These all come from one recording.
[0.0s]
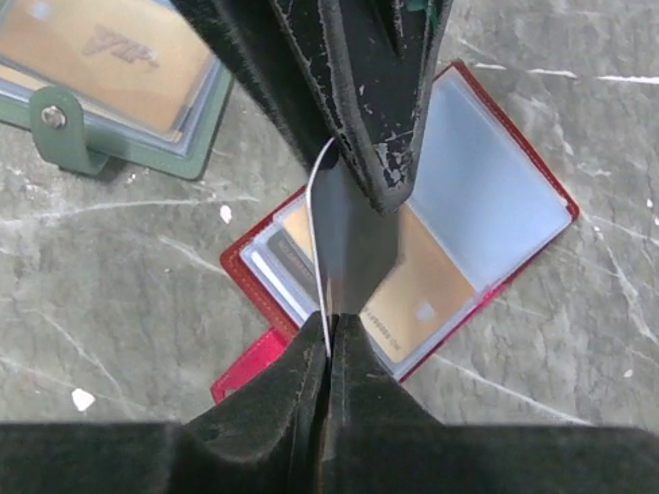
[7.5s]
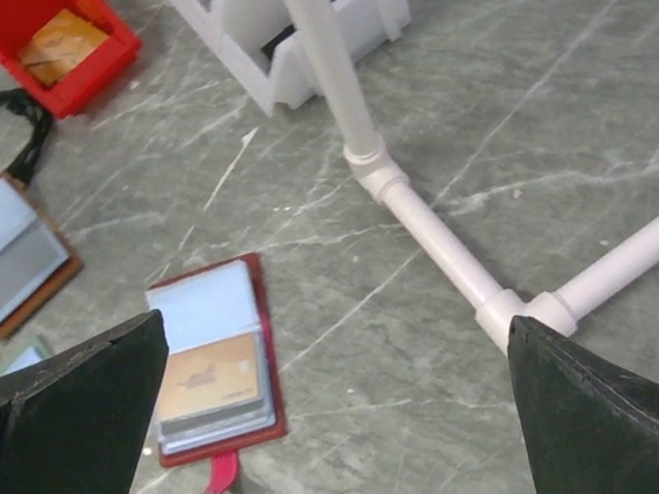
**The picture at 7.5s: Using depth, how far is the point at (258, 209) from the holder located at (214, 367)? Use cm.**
approx 14.9 cm

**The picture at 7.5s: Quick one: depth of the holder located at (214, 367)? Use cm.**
Approximately 46.6 cm.

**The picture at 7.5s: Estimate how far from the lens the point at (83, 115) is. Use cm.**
It's 66.6 cm away.

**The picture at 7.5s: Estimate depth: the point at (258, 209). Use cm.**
The camera is 53.5 cm from the point at (258, 209).

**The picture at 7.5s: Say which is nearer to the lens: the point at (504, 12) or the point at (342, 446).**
the point at (342, 446)

